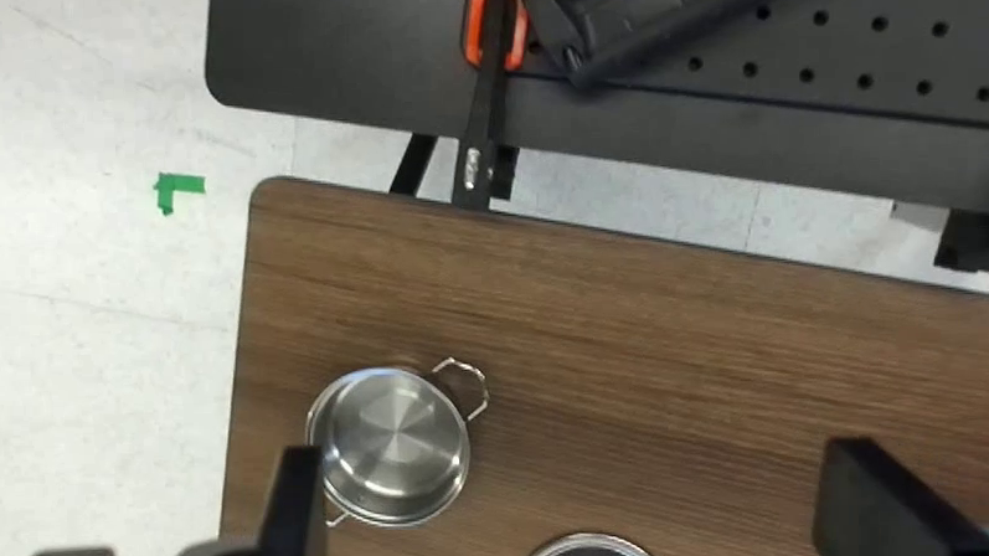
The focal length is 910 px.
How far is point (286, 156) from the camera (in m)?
1.35
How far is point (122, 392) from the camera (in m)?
1.51
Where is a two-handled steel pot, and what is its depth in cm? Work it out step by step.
Pixel: (392, 446)
Endpoints: (388, 367), (388, 528)
Span in pixels = 528 − 367 = 161 px
Physical span ≈ 10.1 cm
Depth = focal length × physical span ÷ span in pixels = 910 × 10.1 ÷ 161 = 57.1 cm
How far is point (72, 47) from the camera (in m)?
1.38
